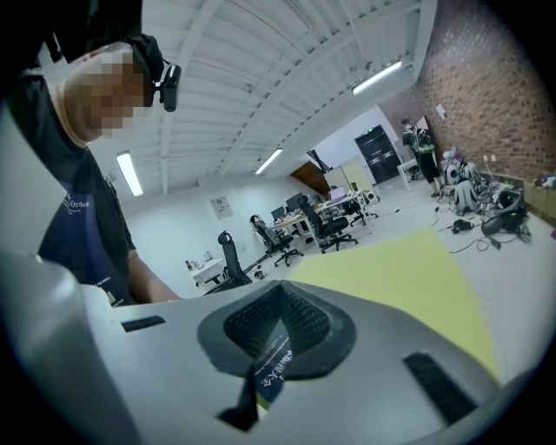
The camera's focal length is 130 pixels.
**From where this photo was taken, how far away is the spot at pixel (x=205, y=229)?**
approximately 3.04 m

**Work out how far the spot at pixel (x=344, y=196) is from the camera's viewpoint.**
approximately 2.32 m

**Does the spot at pixel (x=345, y=203) fall at a range of less than 4.6 m from the camera?**
yes

**Which lies at a shorter distance from the camera: the spot at pixel (x=351, y=108) or the spot at pixel (x=235, y=111)?**
the spot at pixel (x=235, y=111)

**please estimate depth for the spot at pixel (x=315, y=137)**
approximately 3.53 m

**what depth is the spot at pixel (x=230, y=154) at**
approximately 2.89 m

